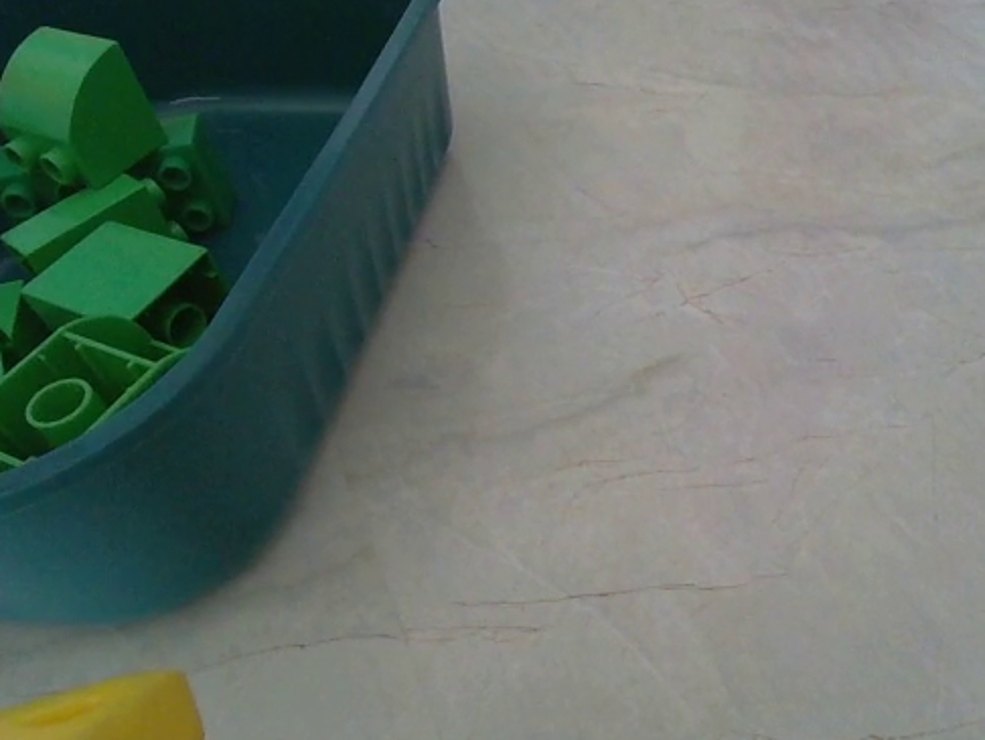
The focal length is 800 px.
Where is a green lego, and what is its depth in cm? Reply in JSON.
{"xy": [76, 114], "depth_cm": 22.0}
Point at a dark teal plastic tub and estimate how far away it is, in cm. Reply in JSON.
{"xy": [296, 33], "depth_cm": 29.2}
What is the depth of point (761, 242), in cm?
25.0
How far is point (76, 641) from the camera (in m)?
0.178
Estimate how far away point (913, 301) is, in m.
0.229
